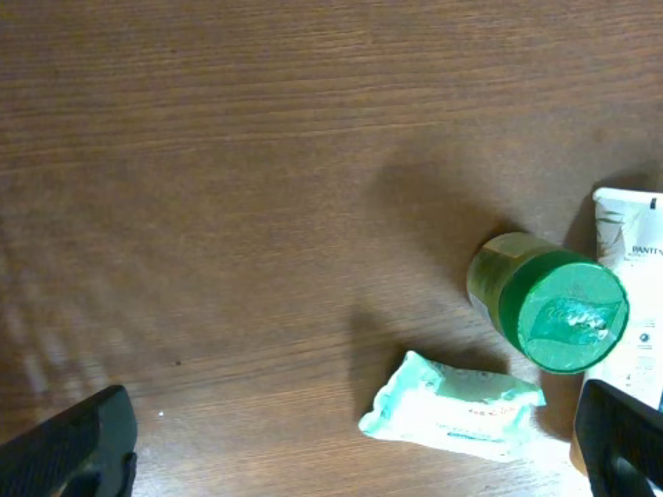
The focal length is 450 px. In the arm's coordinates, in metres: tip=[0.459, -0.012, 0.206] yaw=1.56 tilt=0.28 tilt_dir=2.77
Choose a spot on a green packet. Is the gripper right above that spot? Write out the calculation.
Green packet: at (455, 409)
Going straight down, the gripper lands at: (325, 239)
Offset right in the image ≈ 0.084 m
Offset up in the image ≈ -0.111 m
Image right, in the arm's axes = (cos(yaw), sin(yaw)) = (cos(1.56), sin(1.56)) = (0.011, 1.000)
Image up, in the arm's axes = (-sin(yaw), cos(yaw)) = (-1.000, 0.011)
Move = offset right × image right + offset up × image up = 0.084 × (0.011, 1.000) + (-0.111) × (-1.000, 0.011) = (0.112, 0.083) m
New position = tip + move = (0.459, -0.012) + (0.112, 0.083) = (0.571, 0.071) m
Length of the move = √(0.112² + 0.083²) = 0.139 m
Lined up (within 0.02 m)? 0.139 ≥ 0.02, so no
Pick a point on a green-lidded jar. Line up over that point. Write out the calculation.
Green-lidded jar: at (549, 297)
Going straight down, the gripper lands at: (325, 239)
Offset right in the image ≈ 0.116 m
Offset up in the image ≈ -0.019 m
Image right, in the arm's axes = (cos(yaw), sin(yaw)) = (cos(1.56), sin(1.56)) = (0.011, 1.000)
Image up, in the arm's axes = (-sin(yaw), cos(yaw)) = (-1.000, 0.011)
Move = offset right × image right + offset up × image up = 0.116 × (0.011, 1.000) + (-0.019) × (-1.000, 0.011) = (0.020, 0.116) m
New position = tip + move = (0.459, -0.012) + (0.020, 0.116) = (0.479, 0.104) m
Length of the move = √(0.020² + 0.116²) = 0.118 m
Lined up to begin with (within 0.02 m)? 0.118 ≥ 0.02, so no
